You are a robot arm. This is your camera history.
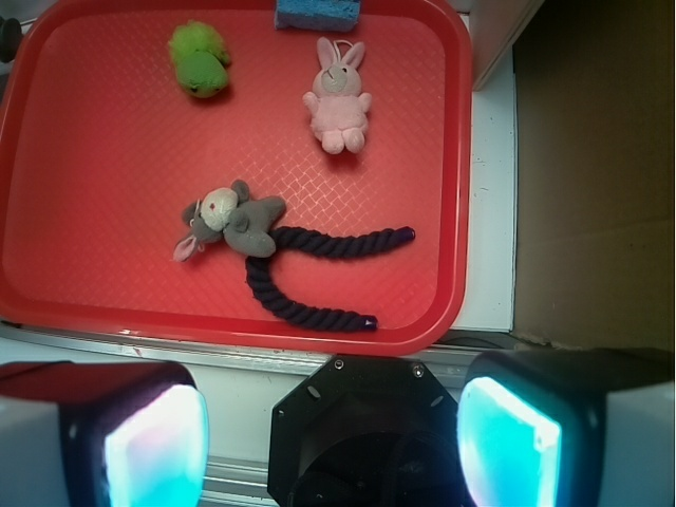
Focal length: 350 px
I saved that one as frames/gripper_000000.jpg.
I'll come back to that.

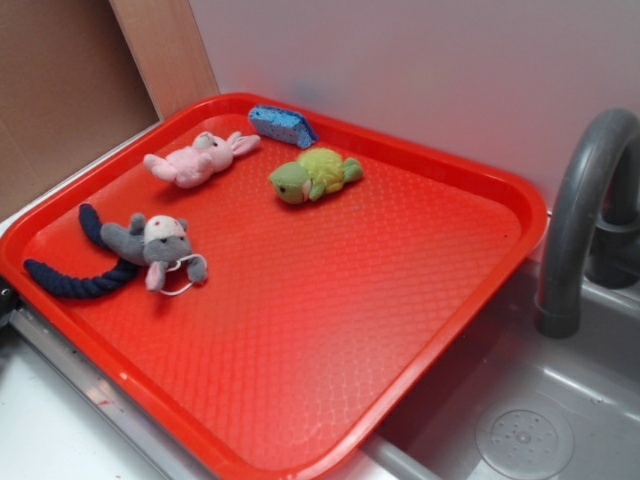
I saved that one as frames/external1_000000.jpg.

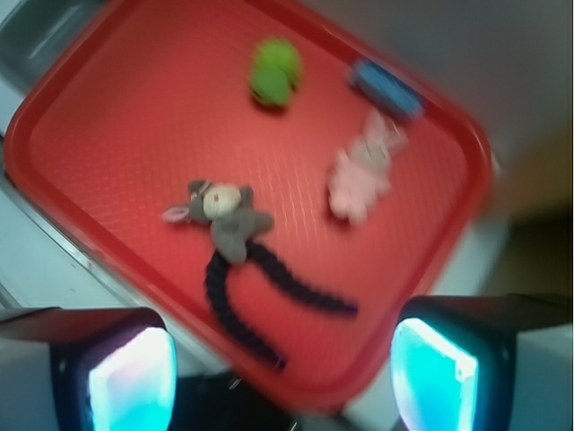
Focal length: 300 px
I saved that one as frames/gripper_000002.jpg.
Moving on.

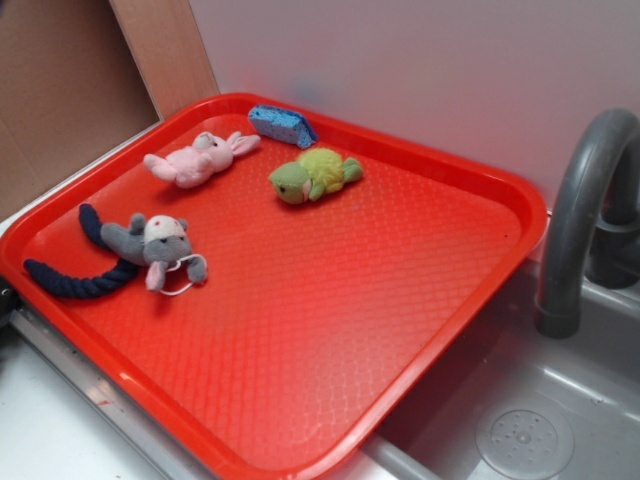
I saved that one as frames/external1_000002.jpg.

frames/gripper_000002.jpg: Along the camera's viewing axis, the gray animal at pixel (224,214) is 24.3 cm out.
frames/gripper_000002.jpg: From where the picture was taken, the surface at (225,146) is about 29.0 cm away.
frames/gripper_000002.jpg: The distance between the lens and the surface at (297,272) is 27.6 cm.
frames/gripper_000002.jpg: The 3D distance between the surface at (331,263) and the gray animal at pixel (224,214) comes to 11.1 cm.
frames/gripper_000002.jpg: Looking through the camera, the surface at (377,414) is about 26.0 cm away.
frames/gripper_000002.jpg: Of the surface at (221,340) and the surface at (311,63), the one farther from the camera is the surface at (311,63).
